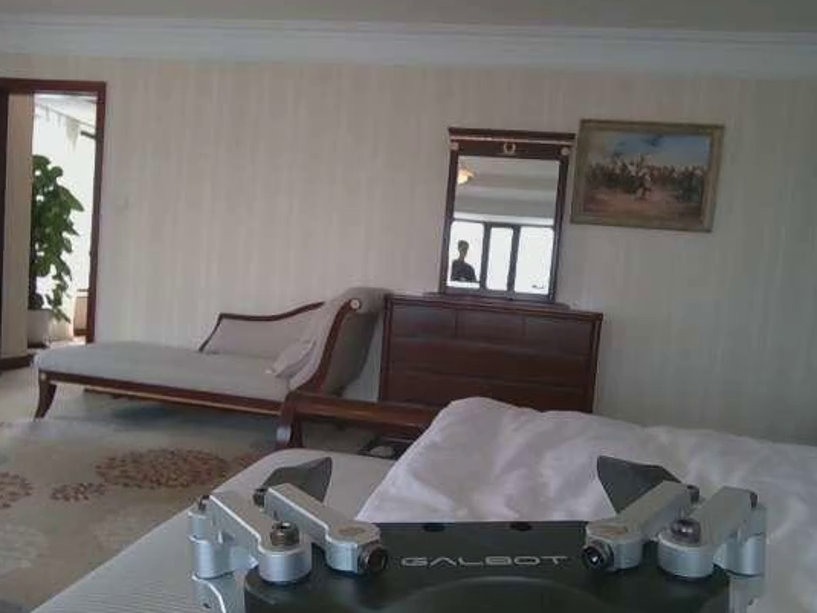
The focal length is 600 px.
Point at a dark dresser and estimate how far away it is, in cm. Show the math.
Pixel: (452, 347)
Opposite edges: (384, 346), (596, 360)
Span in pixels = √((596 − 384)² + (360 − 346)²) = 212 px
True span ≈ 111.5 cm
Distance from the camera = focal length × true span / span in pixels = 600 × 111.5 / 212 = 315.6 cm
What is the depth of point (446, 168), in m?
3.609
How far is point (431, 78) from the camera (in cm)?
359.3
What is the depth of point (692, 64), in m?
3.375
